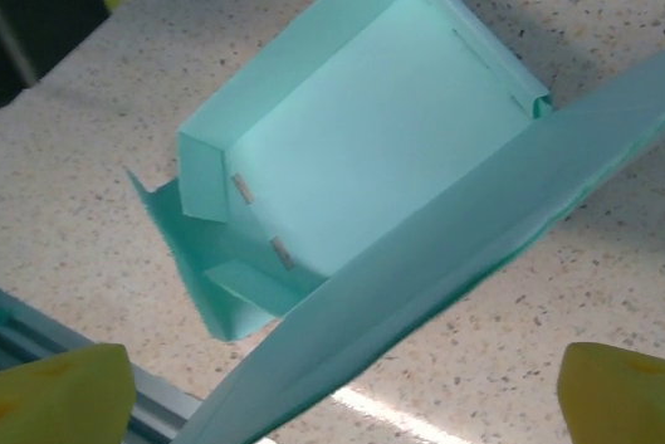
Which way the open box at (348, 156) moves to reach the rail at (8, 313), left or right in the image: left.
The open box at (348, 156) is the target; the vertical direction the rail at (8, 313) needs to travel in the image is up.
